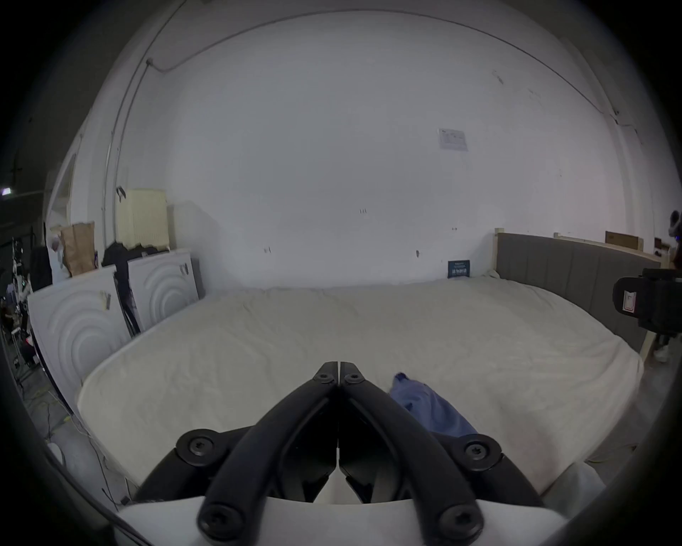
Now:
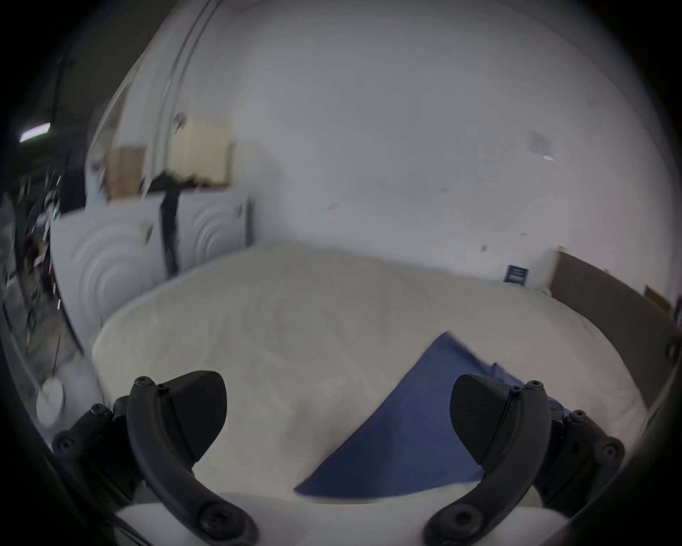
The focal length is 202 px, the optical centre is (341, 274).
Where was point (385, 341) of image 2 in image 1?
[295, 367]
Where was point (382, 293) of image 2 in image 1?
[305, 324]
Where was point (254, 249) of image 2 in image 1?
[205, 301]
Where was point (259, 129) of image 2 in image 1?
[192, 187]
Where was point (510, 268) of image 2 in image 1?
[451, 263]
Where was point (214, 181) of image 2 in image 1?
[159, 244]
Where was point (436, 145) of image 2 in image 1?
[348, 169]
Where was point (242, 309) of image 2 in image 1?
[187, 358]
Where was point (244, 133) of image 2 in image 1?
[181, 192]
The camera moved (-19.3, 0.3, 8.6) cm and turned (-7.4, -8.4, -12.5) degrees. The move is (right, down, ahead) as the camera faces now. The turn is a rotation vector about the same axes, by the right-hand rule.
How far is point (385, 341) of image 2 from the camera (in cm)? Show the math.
Match in image 1: (295, 367)
Lens distortion: too large to triangulate
Depth ≈ 44.4 cm
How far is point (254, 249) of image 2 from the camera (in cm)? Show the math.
Match in image 1: (205, 301)
Lens distortion: too large to triangulate
Depth ≈ 104.4 cm
